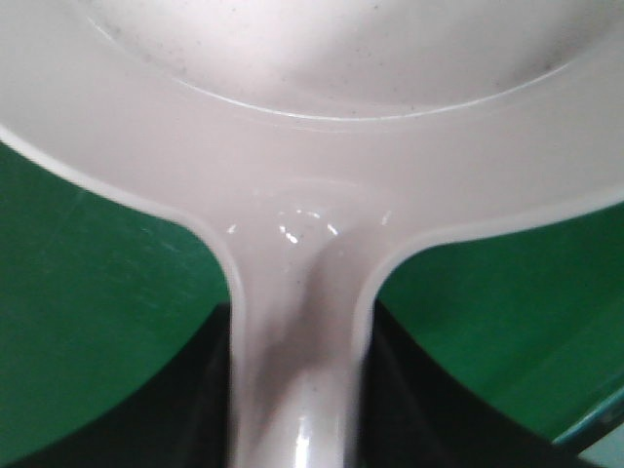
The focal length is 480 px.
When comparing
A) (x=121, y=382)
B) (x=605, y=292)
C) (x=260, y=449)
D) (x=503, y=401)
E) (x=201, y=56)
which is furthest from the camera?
(x=121, y=382)

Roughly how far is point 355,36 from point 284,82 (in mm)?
33

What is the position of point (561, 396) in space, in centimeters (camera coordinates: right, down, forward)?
(10.8, 7.5, 19.9)

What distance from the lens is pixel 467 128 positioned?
120 mm

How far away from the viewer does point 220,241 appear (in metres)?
0.109

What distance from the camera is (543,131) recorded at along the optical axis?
11.1cm

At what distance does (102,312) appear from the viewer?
0.719 feet

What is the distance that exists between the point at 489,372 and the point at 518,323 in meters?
0.027

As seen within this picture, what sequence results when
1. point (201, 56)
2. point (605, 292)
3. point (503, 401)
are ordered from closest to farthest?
1. point (201, 56)
2. point (605, 292)
3. point (503, 401)

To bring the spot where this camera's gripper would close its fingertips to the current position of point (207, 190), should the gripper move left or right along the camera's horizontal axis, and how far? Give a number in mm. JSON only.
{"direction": "left", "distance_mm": 22}

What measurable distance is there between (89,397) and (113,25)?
19.0cm

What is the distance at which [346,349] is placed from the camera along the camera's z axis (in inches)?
3.63

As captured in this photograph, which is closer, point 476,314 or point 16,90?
point 16,90

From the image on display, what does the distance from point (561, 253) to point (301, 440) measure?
12.6cm

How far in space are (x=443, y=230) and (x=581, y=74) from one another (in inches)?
1.97

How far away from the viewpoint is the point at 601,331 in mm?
185

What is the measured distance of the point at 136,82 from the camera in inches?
5.66

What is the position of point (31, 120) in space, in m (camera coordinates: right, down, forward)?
(-0.059, -0.021, 0.109)

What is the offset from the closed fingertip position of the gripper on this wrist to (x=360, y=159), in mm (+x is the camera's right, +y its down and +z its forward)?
(17, -45, 14)

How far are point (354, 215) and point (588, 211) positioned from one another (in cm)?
5.8

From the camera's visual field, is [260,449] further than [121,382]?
No

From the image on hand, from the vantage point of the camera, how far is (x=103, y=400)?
0.243 meters

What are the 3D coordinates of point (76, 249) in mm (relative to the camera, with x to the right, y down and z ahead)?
(-94, 16, 207)

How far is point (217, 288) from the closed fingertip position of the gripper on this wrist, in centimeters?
8.2

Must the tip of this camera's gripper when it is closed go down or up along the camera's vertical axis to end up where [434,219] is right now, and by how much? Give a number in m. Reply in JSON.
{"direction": "up", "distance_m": 0.028}

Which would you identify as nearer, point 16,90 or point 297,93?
point 16,90

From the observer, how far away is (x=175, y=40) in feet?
0.485
